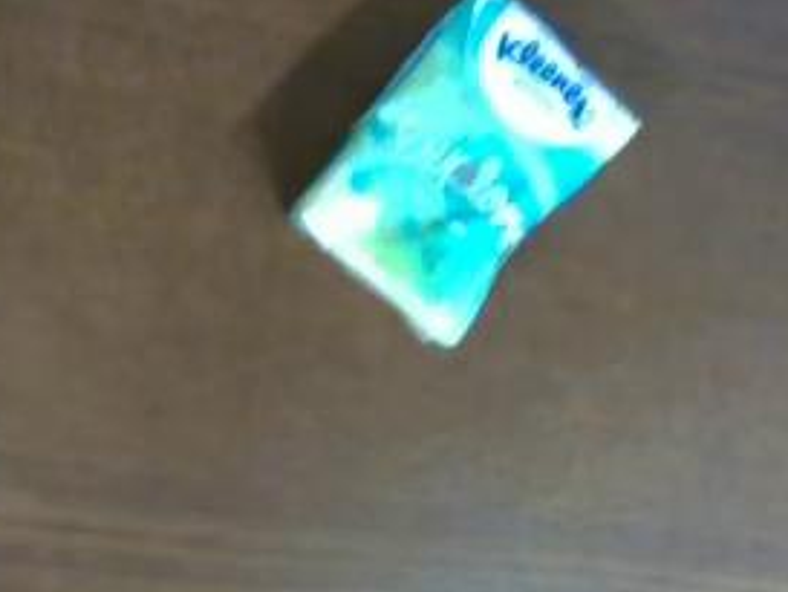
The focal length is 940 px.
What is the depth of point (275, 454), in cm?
26.6
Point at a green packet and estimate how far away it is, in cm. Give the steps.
Pixel: (492, 131)
Edge pixels: (363, 282), (563, 46)
Size in pixels = sqrt((563 - 363)^2 + (282 - 46)^2) = 309 px
Real size: about 7.5 cm
Depth = focal length * real size / size in pixels = 940 * 7.5 / 309 = 22.8 cm
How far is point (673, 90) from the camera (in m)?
0.256
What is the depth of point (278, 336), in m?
0.260
